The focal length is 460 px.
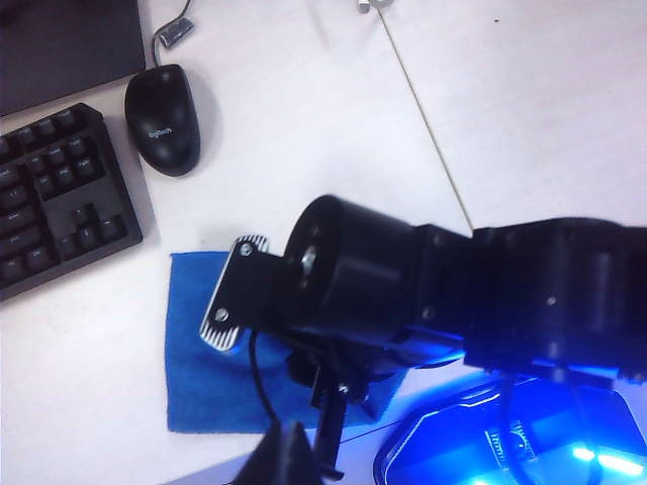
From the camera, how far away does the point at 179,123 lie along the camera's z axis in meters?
0.41

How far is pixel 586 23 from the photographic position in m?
0.43

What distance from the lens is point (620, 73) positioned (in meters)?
0.42

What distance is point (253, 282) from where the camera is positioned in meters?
0.28

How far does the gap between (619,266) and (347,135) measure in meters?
0.30

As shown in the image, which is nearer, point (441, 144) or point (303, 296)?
point (303, 296)

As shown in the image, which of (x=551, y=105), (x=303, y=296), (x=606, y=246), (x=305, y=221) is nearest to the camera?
(x=606, y=246)

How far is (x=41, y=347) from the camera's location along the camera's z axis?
1.348ft

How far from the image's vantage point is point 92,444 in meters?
0.39

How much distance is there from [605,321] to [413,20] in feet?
1.23

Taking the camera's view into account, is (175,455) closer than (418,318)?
No

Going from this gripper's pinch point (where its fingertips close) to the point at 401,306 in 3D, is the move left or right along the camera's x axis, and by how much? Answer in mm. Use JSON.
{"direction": "right", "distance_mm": 38}

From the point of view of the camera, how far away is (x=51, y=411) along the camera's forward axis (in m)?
0.40

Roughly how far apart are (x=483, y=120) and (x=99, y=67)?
373mm

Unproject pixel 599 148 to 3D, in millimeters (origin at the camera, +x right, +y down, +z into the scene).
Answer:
(234, -84, 404)

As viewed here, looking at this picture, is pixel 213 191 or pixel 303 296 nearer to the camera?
pixel 303 296

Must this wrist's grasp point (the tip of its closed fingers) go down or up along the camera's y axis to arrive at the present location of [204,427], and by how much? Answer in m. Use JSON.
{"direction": "down", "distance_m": 0.115}

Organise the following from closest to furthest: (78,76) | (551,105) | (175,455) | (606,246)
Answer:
1. (606,246)
2. (175,455)
3. (551,105)
4. (78,76)

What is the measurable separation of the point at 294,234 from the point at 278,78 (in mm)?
272

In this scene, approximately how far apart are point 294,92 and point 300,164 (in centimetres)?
7.3

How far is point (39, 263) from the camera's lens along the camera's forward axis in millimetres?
395

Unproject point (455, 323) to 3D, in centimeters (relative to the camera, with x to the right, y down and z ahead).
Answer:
(5.1, 3.3, 19.1)

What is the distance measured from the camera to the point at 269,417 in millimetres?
377

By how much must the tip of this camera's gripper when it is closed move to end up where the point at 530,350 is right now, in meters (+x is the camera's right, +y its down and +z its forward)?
(0.081, 0.001, 0.073)

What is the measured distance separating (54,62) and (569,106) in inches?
19.46

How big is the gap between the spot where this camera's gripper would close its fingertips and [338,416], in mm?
204

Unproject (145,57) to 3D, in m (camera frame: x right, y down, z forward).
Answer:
(-0.184, -0.184, 0.454)
